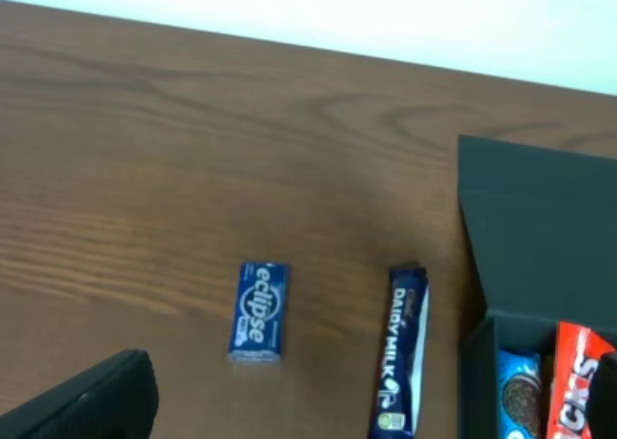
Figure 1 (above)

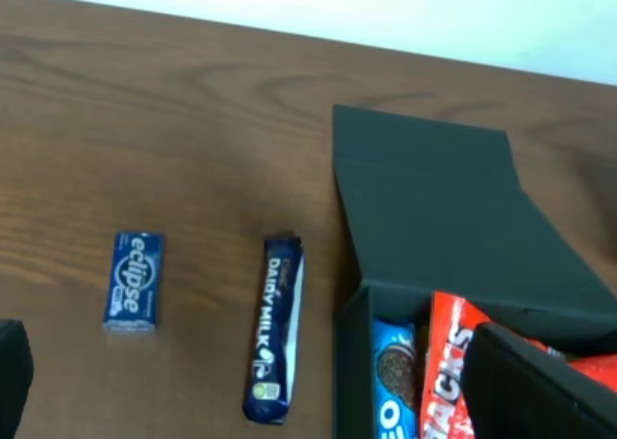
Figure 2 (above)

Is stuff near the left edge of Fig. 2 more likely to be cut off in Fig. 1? no
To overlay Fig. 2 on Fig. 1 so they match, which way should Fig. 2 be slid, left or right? right
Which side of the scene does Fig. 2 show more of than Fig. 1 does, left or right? right
